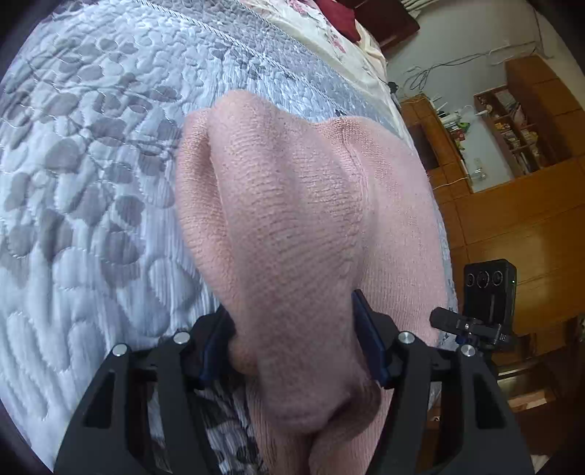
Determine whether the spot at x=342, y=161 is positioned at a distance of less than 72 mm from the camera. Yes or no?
no
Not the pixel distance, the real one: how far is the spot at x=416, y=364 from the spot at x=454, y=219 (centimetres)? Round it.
About 184 cm.
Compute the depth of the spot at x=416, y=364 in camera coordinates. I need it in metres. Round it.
0.06 m or so.
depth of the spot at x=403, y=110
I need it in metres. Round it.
It's roughly 1.85 m from the lens.
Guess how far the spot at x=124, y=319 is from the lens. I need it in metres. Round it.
It's about 0.07 m away.
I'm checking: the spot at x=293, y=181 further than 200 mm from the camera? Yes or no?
no
